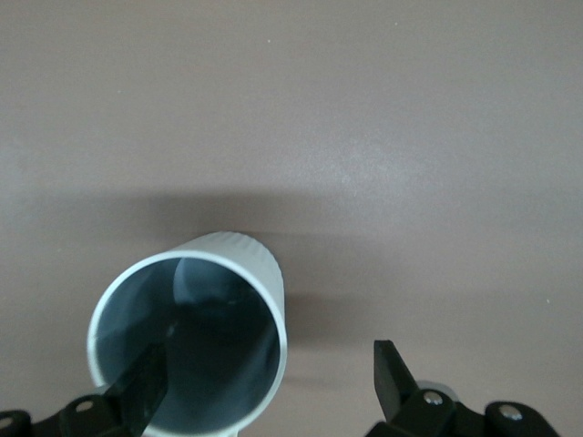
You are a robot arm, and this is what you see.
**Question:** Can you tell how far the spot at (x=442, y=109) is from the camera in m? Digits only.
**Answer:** 0.230

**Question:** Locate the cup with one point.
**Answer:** (x=188, y=340)

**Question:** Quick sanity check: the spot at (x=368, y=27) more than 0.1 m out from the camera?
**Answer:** yes

